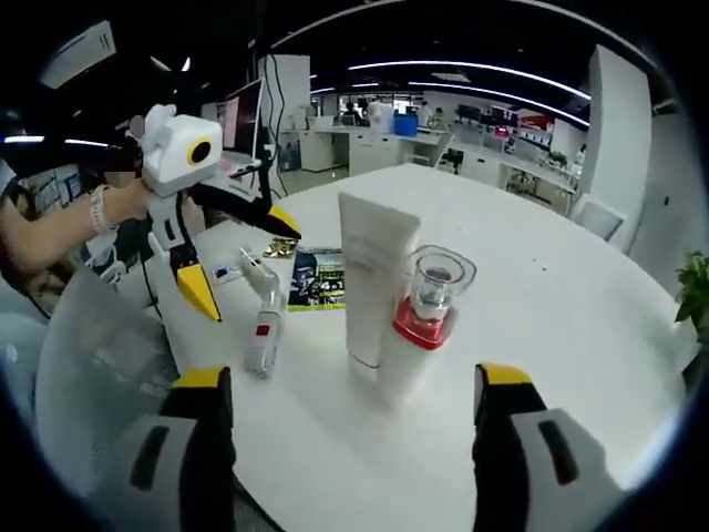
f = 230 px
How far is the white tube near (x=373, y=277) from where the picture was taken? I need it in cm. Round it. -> 16
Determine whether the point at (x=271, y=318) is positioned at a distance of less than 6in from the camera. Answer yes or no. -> no
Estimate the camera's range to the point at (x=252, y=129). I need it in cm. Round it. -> 50
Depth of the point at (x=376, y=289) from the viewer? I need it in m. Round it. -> 0.16
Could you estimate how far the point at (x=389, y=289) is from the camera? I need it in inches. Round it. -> 6
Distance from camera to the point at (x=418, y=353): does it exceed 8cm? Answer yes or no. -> yes
